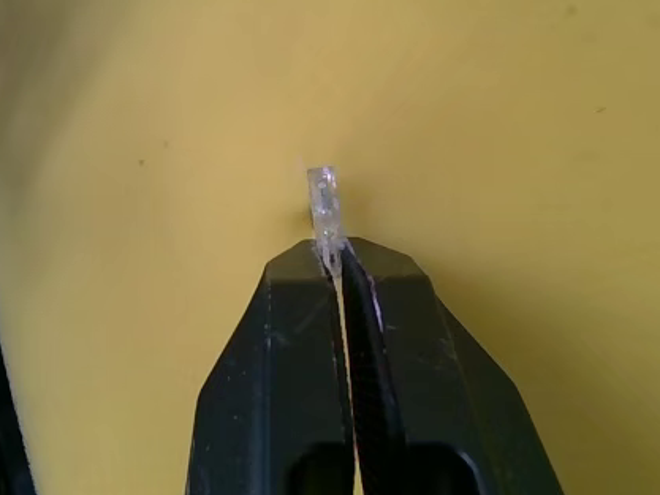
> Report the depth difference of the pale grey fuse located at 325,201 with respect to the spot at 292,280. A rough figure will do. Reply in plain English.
Roughly 3 cm farther from the camera.
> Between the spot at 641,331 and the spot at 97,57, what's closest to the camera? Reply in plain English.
The spot at 641,331 is in front.
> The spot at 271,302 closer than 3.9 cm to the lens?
Nope.
